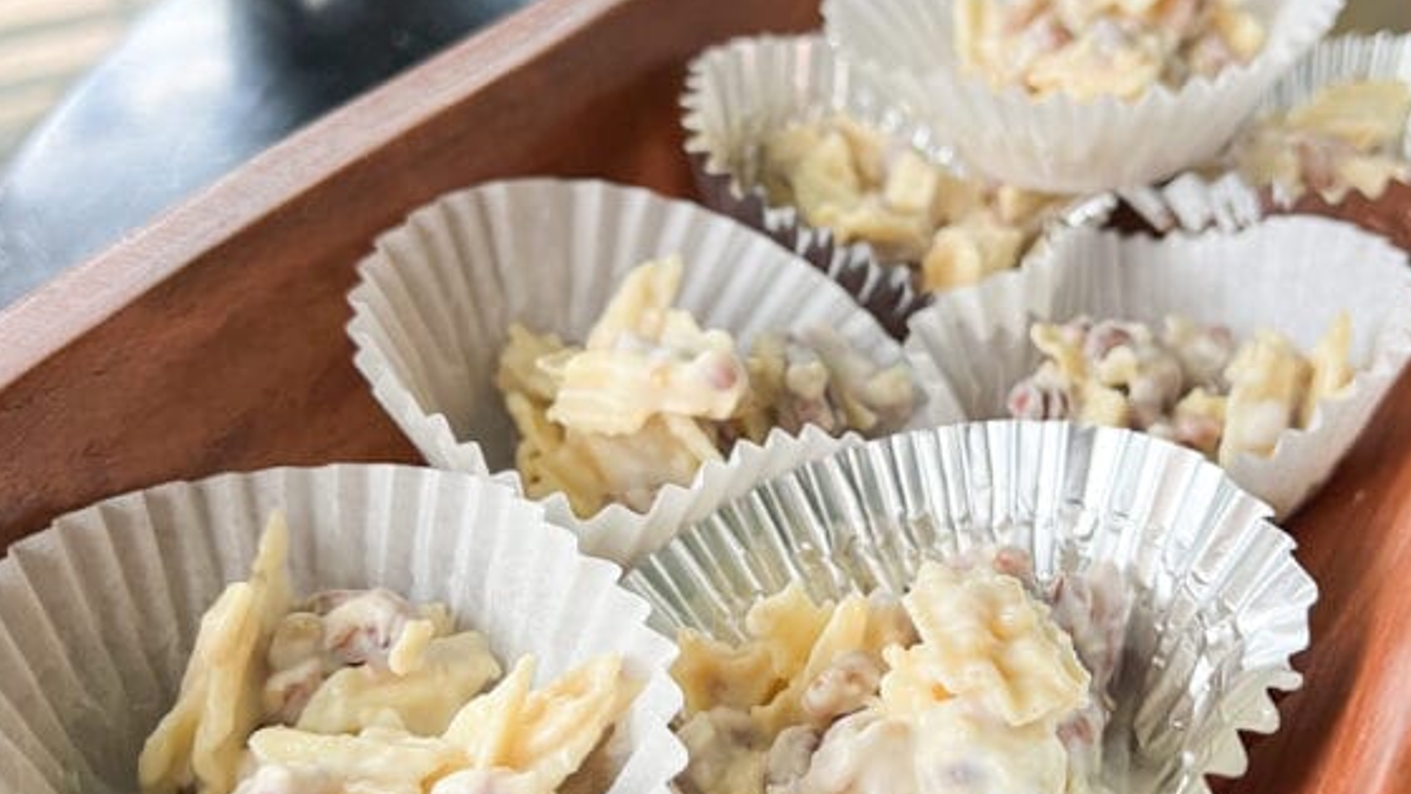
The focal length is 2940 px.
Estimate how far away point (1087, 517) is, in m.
0.31
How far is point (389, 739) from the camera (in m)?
0.28
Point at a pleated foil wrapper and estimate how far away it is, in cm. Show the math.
Position in the image: (1062, 523)
Opposite edges: (663, 628), (1313, 593)
Span in the image = sqrt((1313 - 663)**2 + (628 - 593)**2) = 651 px
Real span ~ 6.8 cm
Depth = focal length * real span / span in the image = 2940 * 6.8 / 651 = 30.7 cm
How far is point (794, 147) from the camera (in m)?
0.37
